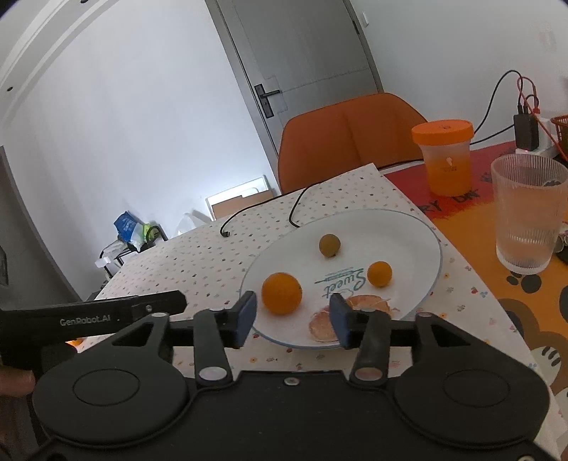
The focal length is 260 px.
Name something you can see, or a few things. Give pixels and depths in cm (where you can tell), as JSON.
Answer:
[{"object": "ribbed glass", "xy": [529, 213]}, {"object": "olive-green round fruit", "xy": [329, 245], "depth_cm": 31.7}, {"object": "white plate", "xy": [408, 241], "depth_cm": 26.4}, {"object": "orange-lidded cup", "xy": [446, 160], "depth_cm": 32.9}]

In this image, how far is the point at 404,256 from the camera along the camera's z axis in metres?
0.260

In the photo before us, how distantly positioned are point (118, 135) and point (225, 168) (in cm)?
91.5

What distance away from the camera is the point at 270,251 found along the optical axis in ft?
1.070

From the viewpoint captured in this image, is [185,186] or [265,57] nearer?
[265,57]

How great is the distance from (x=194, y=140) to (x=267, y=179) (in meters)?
0.583

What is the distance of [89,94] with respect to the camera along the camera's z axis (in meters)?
1.410

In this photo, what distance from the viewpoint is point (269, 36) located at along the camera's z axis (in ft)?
4.383

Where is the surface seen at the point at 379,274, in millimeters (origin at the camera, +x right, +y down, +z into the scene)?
(82, 37, 238)

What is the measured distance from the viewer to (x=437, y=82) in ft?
2.859

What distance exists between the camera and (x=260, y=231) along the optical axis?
47.8 centimetres

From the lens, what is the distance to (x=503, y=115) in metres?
0.572

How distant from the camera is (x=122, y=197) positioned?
1.821 metres

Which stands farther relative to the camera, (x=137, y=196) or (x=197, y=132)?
(x=137, y=196)

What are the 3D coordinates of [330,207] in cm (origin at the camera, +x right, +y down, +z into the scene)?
(6.7, -4.9, 46.2)

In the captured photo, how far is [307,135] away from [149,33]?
1647 millimetres

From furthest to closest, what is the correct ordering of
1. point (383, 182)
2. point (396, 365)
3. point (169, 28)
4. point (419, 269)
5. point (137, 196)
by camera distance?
1. point (137, 196)
2. point (169, 28)
3. point (383, 182)
4. point (419, 269)
5. point (396, 365)

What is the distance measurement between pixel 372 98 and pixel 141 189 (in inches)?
70.40
